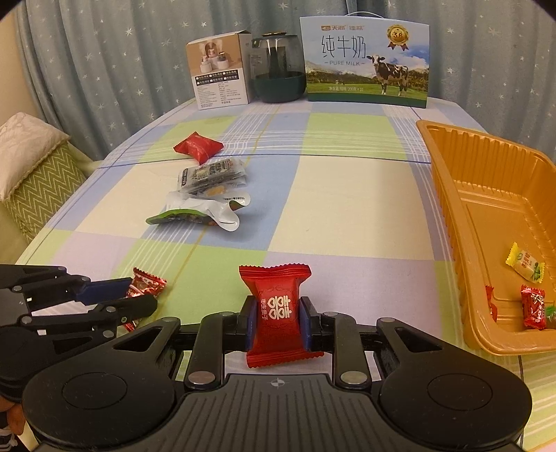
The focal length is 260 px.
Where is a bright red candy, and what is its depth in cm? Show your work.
Location: (275, 286)
Edge pixels: (277, 266), (285, 361)
Size in the image = √((285 - 277)² + (361 - 266)²) = 95 px
Actual size ≈ 5.4 cm
Distance = focal length × actual size / size in the image = 260 × 5.4 / 95 = 14.8 cm
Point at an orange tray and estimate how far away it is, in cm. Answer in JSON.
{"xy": [495, 185], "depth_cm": 24.3}
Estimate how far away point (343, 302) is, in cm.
18.1
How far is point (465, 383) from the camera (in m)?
0.04
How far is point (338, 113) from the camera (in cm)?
44.6
